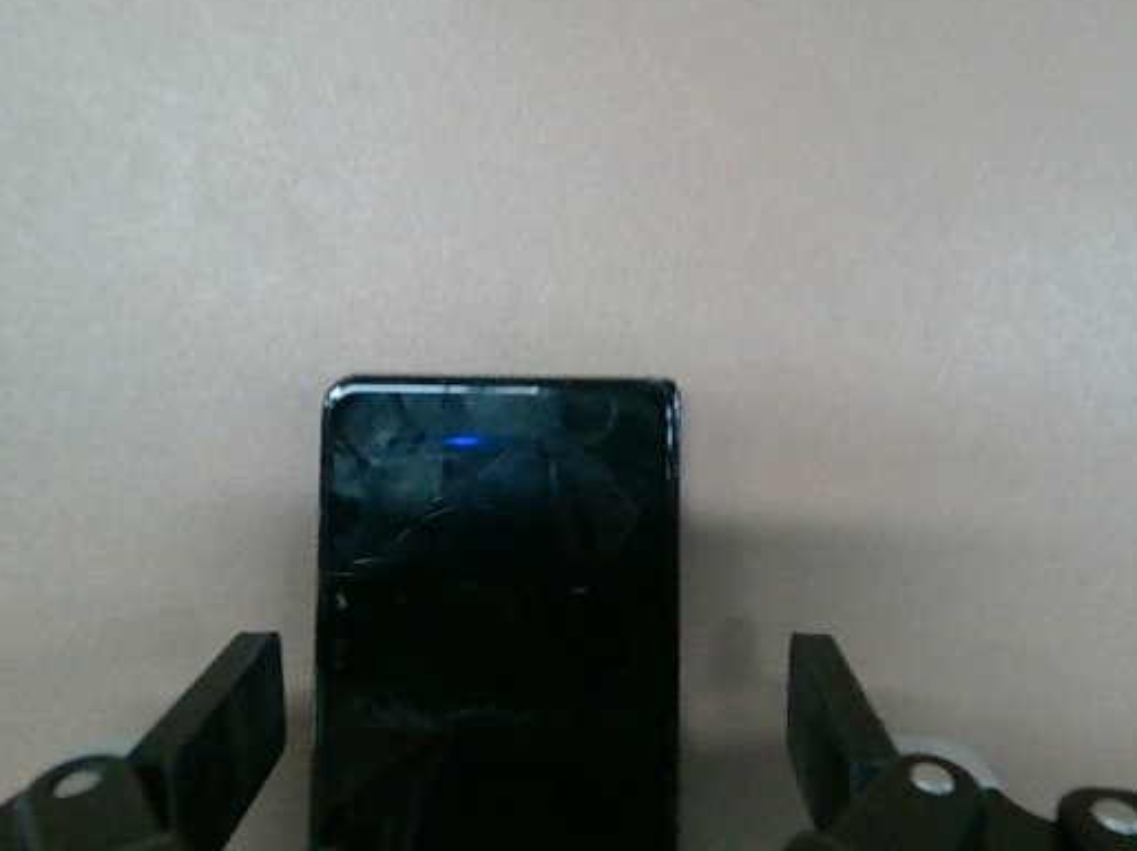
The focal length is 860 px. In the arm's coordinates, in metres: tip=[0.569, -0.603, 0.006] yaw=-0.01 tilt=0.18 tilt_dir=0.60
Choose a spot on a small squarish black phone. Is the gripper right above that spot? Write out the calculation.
Small squarish black phone: at (498, 646)
Spot straight below the gripper: (537, 653)
Gap right in the image ~ -0.007 m
Gap up in the image ~ 0.004 m
Image right, in the arm's axes = (cos(yaw), sin(yaw)) = (cos(-0.01), sin(-0.01)) = (1.000, -0.010)
Image up, in the arm's axes = (-sin(yaw), cos(yaw)) = (0.010, 1.000)
Move = gap right * image right + gap up * image up = -0.007 * (1.000, -0.010) + 0.004 * (0.010, 1.000) = (-0.007, 0.004) m
New position = tip + move = (0.569, -0.603) + (-0.007, 0.004) = (0.562, -0.599) m
Distance to move = sqrt((-0.007)**2 + 0.004**2) = 0.008 m
Lined up (within 0.02 m)? 0.008 < 0.02, so yes
